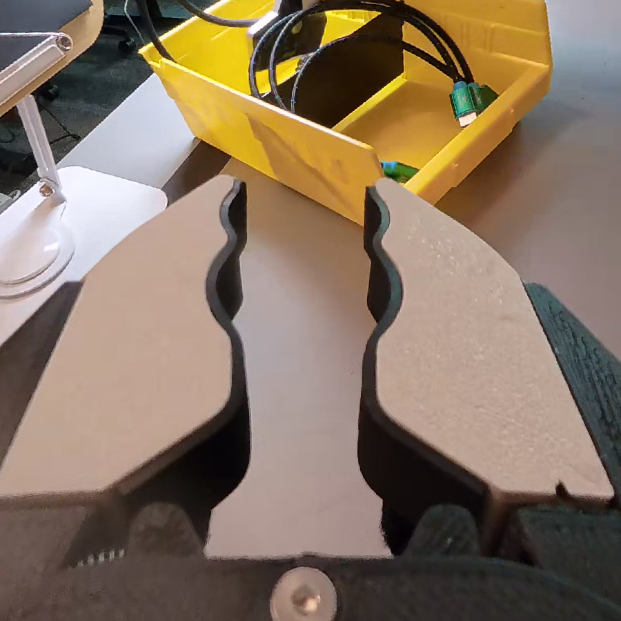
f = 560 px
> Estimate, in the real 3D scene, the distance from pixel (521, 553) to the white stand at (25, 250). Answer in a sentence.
My estimate is 50.8 cm.
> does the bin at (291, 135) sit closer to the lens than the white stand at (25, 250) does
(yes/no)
Yes.
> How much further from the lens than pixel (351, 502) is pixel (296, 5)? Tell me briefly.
Estimated 12.4 cm.
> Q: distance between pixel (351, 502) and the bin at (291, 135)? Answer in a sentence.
They're about 24.7 cm apart.
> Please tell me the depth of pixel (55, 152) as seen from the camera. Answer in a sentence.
Its depth is about 187.4 cm.
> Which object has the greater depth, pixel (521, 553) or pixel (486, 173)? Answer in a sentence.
I'd go with pixel (486, 173).
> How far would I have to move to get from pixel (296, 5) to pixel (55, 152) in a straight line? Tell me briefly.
Roughly 170.1 cm in a straight line.
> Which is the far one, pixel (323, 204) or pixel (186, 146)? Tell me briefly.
Pixel (186, 146), by depth.
